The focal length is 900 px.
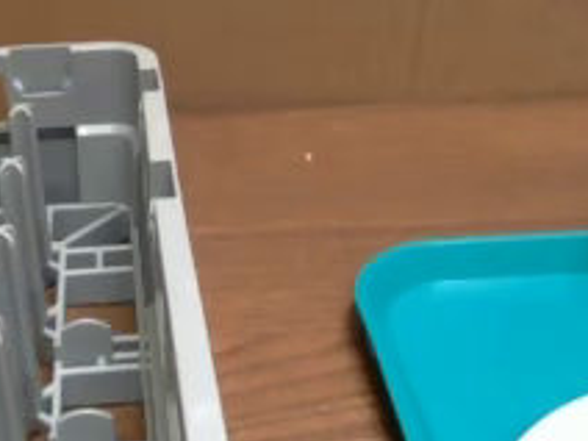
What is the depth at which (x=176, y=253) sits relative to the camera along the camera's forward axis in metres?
0.267

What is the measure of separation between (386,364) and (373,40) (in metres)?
0.305

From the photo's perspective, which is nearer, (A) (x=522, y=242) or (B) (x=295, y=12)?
(A) (x=522, y=242)

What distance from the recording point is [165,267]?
260 mm

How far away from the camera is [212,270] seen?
1.477 ft

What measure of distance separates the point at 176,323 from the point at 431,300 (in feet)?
0.698

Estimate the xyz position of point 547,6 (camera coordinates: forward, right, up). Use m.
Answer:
(0.623, 0.158, 0.137)

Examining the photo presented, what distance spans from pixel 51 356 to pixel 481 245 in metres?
0.207

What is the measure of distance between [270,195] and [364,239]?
2.66 inches

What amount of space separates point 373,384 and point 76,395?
121mm

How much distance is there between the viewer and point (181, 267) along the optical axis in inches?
10.27

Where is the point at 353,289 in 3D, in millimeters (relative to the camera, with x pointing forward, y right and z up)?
(441, 26, -33)

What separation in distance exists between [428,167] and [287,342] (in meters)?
0.195

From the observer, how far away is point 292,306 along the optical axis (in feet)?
1.401

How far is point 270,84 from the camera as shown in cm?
62.1

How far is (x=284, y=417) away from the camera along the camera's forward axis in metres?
0.359

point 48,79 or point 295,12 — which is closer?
point 48,79

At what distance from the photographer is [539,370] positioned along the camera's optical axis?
392 mm

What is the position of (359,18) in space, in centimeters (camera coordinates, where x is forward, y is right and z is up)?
(60.6, 3.9, 13.1)

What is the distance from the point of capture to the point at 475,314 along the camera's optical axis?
0.422m
